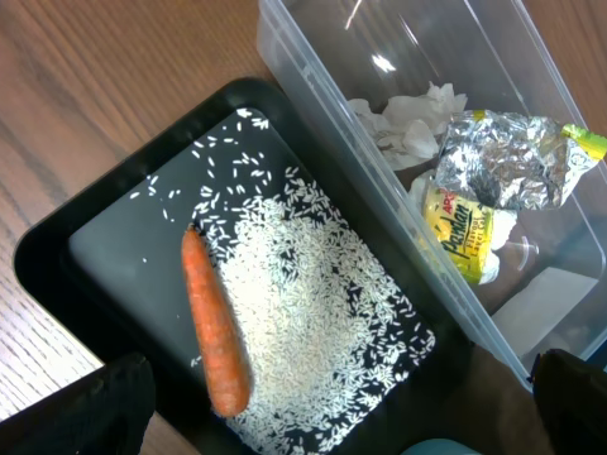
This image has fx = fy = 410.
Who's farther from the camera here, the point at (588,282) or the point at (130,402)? the point at (588,282)
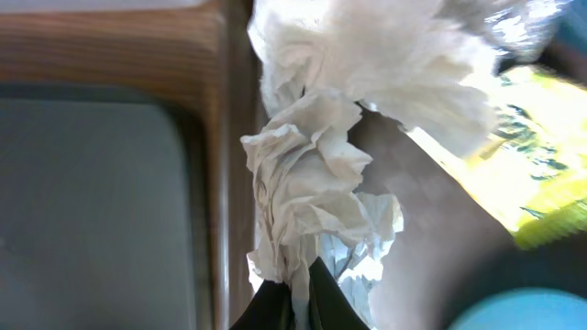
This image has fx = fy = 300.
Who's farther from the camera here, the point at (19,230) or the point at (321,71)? the point at (19,230)
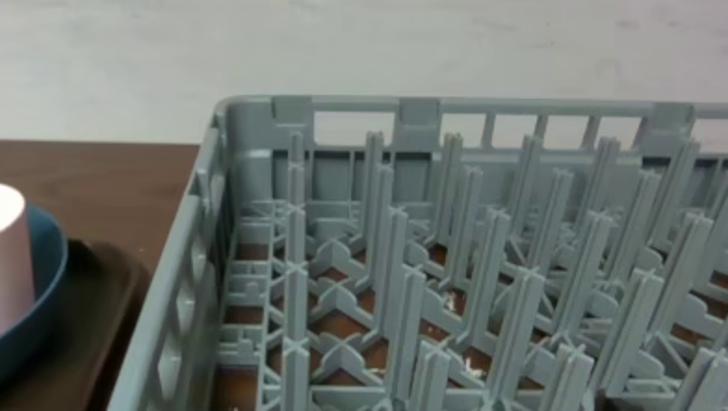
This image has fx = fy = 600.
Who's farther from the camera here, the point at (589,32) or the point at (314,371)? the point at (589,32)
